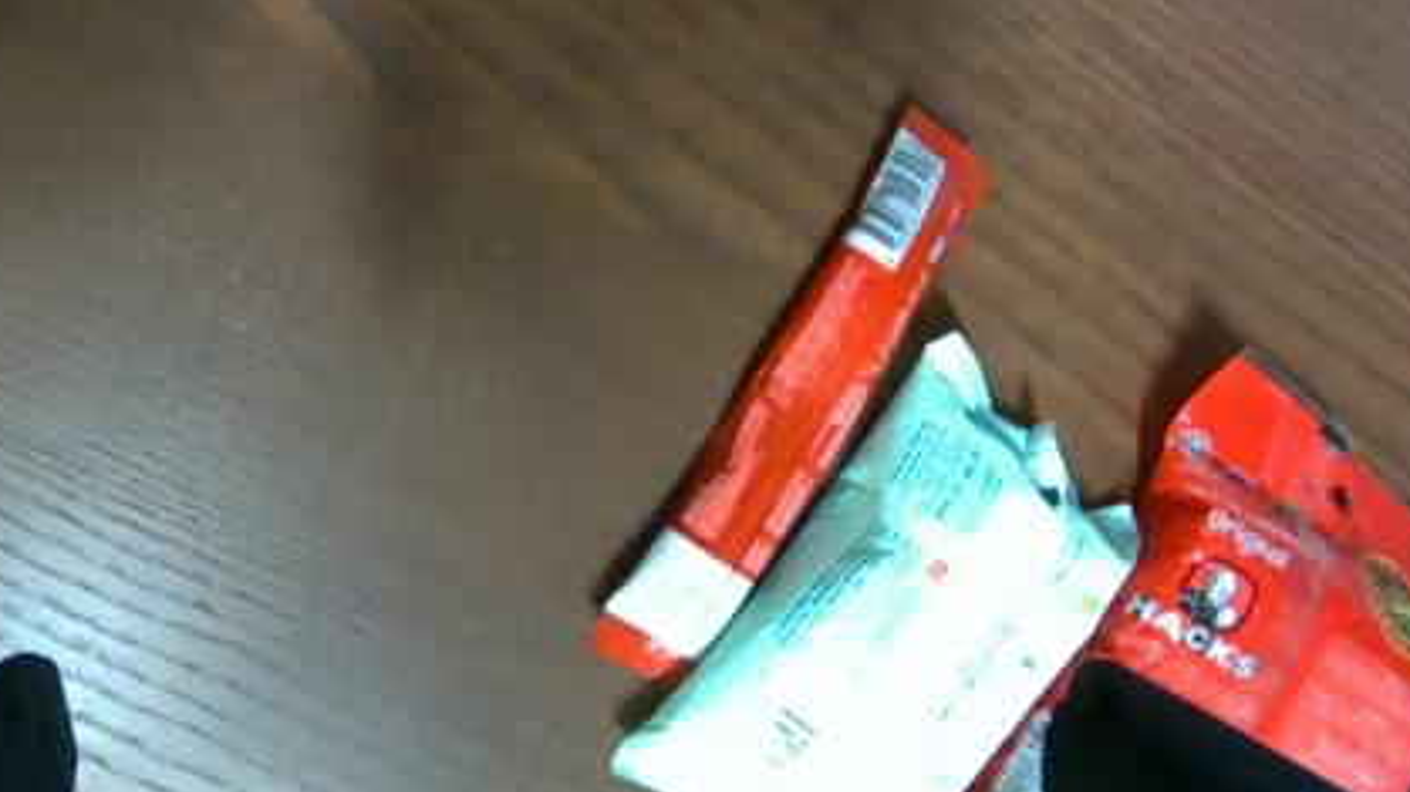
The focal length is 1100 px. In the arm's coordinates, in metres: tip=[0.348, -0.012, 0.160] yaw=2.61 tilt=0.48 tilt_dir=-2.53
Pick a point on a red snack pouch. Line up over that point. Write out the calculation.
Red snack pouch: at (794, 416)
Where the gripper would land: (393, 459)
Gap right in the image ~ 0.096 m
Gap up in the image ~ 0.010 m
Image right, in the arm's axes = (cos(yaw), sin(yaw)) = (cos(2.61), sin(2.61)) = (-0.862, 0.507)
Image up, in the arm's axes = (-sin(yaw), cos(yaw)) = (-0.507, -0.862)
Move = gap right * image right + gap up * image up = 0.096 * (-0.862, 0.507) + 0.010 * (-0.507, -0.862) = (-0.088, 0.040) m
Goal = tip + move = (0.348, -0.012) + (-0.088, 0.040) = (0.260, 0.028) m
Distance to move = sqrt((-0.088)**2 + 0.040**2) = 0.097 m
Lined up already (within 0.02 m)? 0.097 >= 0.02, so no
